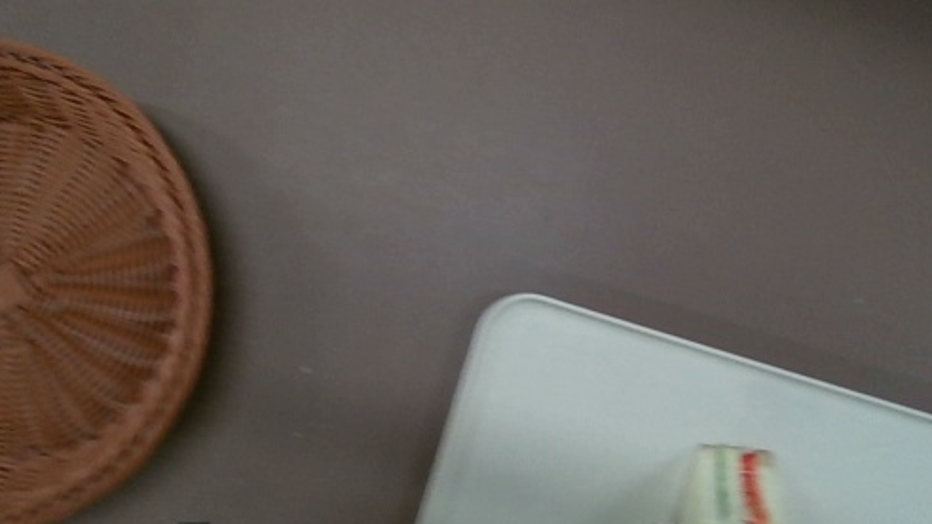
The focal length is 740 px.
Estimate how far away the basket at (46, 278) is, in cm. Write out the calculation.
True size ≈ 27.5 cm
Edge pixels: (46, 54), (46, 523)
Apparent size = 523 − 54 = 469 px
Distance = focal length × true size ÷ apparent size = 740 × 27.5 ÷ 469 = 43.4 cm
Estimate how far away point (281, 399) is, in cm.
48.3
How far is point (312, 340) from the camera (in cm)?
48.3
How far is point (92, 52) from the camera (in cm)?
48.2
